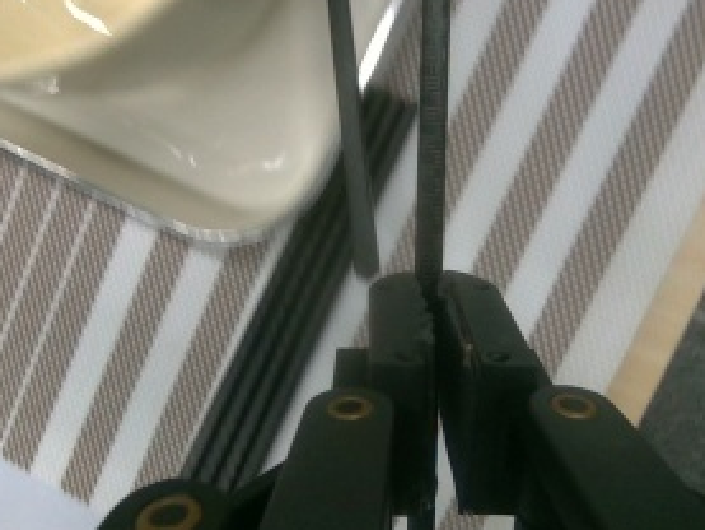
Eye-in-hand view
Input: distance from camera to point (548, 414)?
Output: Roughly 6.5 centimetres.
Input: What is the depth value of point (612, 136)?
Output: Roughly 15.1 centimetres.
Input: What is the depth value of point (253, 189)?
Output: Roughly 16.6 centimetres.
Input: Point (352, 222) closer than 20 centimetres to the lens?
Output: Yes.
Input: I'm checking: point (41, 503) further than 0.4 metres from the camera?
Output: No.
